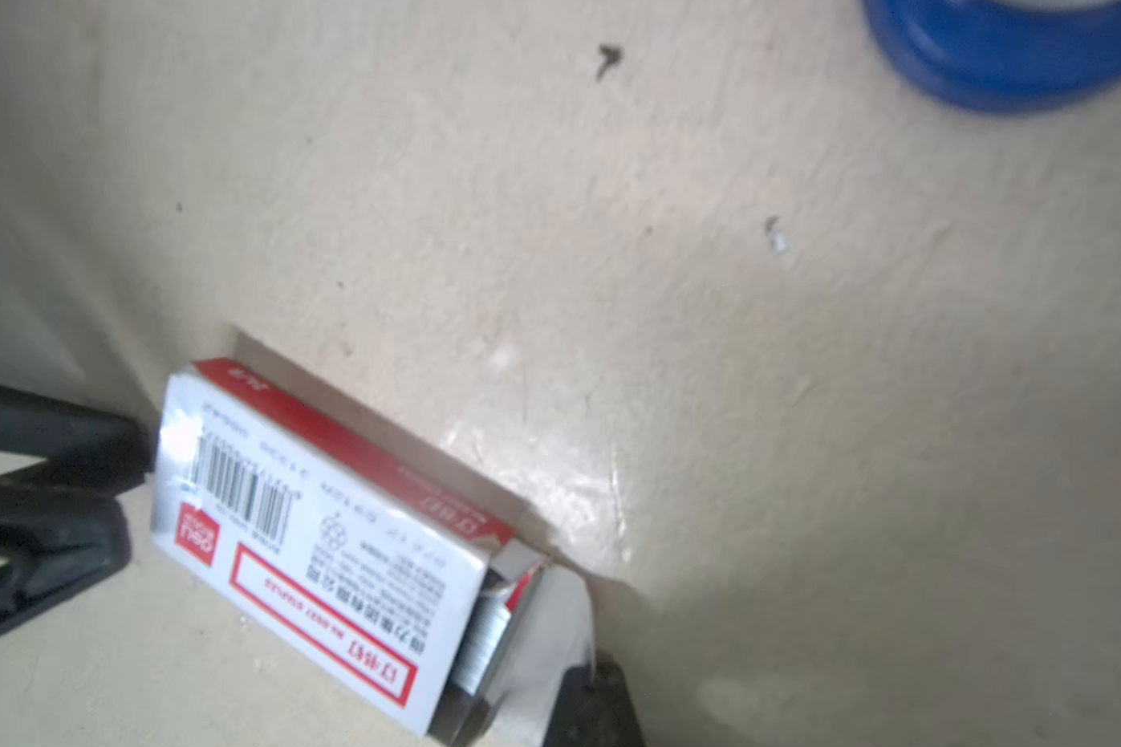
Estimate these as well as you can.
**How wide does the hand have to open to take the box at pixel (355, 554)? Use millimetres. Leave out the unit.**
40

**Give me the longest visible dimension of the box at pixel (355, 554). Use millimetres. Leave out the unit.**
75

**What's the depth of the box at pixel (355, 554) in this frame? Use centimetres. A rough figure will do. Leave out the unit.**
9

